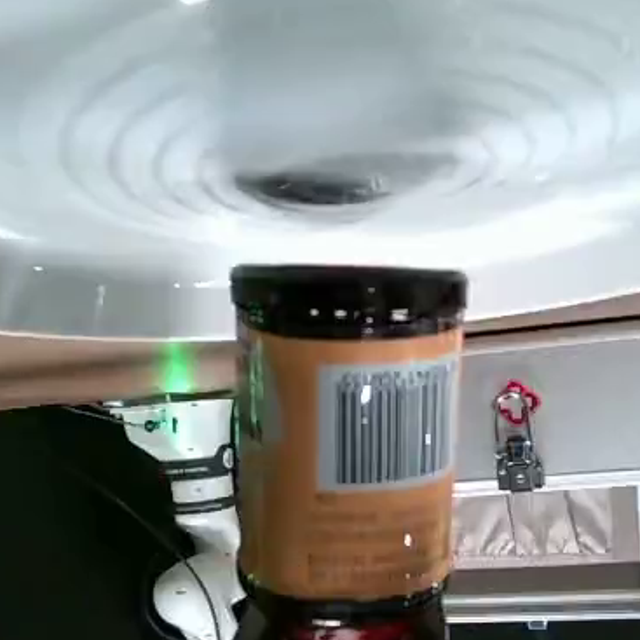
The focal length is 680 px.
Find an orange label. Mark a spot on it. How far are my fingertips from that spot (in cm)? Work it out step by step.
Where the fingertips would meet: pixel (349, 628), depth ~ 15.6 cm
Orange label: pixel (344, 421), depth ~ 10.9 cm
Ahead = object depth - fingertip depth = 10.9 - 15.6 = -4.7 cm
Right of the fingertips ~ 0.2 cm
Down from the fingertips ~ -4.9 cm
Straight-line distance = sqrt(ahead**2 + right**2 + down**2) = sqrt((-4.7)**2 + 0.2**2 + (-4.9)**2) = 6.8 cm
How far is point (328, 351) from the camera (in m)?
0.107
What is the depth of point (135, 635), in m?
1.194
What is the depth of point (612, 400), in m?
0.487
